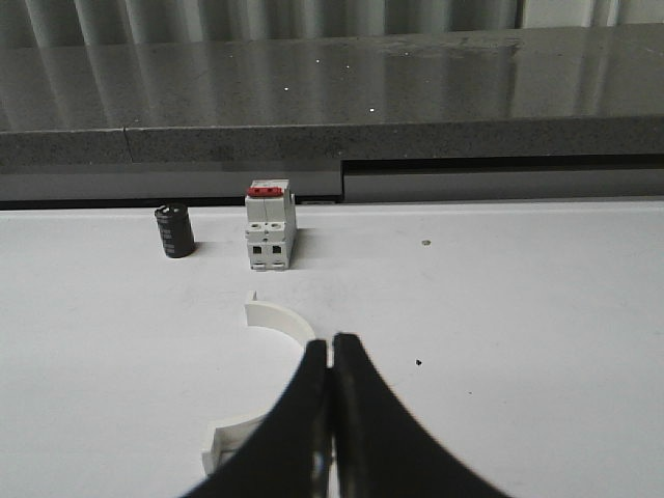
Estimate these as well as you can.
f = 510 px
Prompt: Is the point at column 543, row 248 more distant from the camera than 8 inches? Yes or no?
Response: yes

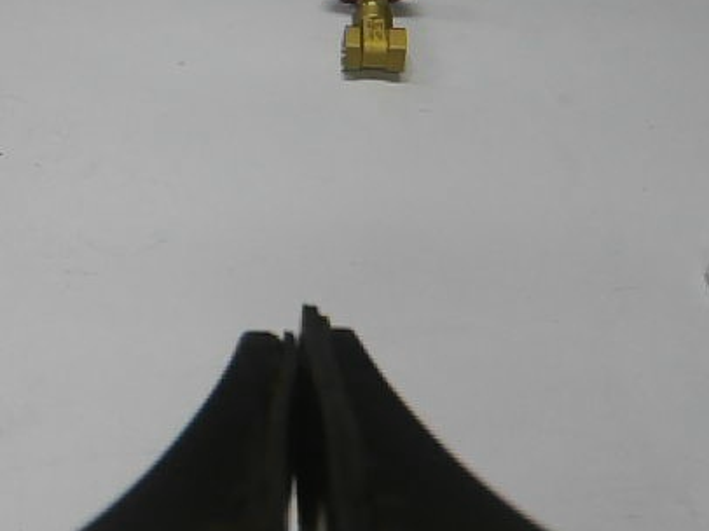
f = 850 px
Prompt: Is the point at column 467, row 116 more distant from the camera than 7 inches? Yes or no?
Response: yes

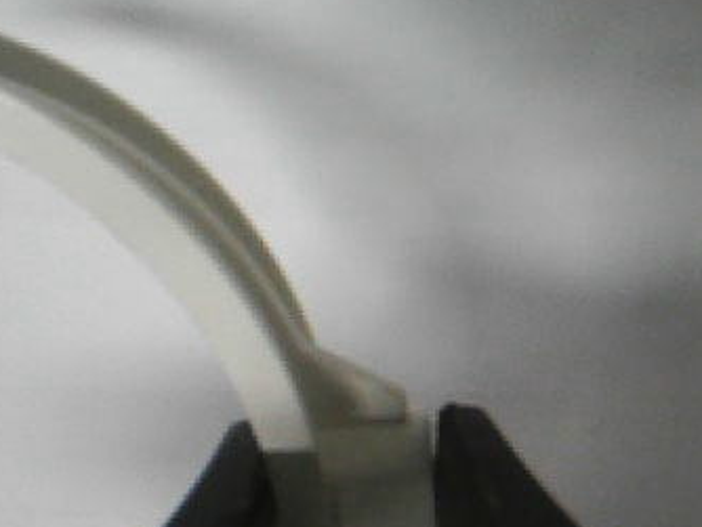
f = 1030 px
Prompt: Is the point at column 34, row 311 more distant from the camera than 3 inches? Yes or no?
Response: yes

